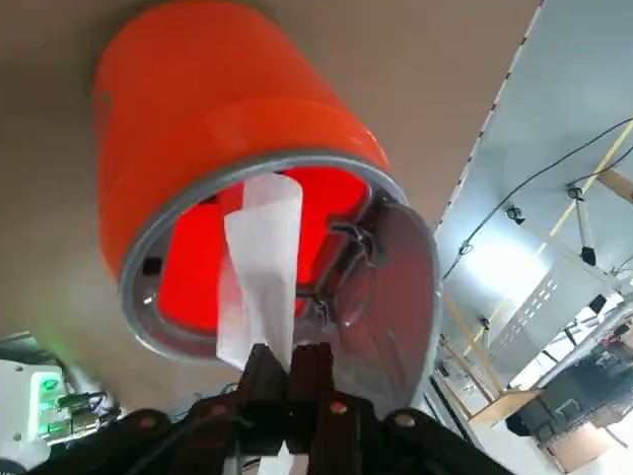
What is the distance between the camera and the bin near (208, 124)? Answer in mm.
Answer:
178 mm from the camera.
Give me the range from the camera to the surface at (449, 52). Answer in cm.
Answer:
40.8 cm from the camera.
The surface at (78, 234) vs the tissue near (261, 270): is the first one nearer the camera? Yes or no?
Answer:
No
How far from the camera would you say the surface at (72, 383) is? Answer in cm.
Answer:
It's 54.3 cm away.
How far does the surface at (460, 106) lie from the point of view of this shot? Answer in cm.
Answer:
It's about 46.5 cm away.
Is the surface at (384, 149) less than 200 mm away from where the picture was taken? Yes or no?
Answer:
No
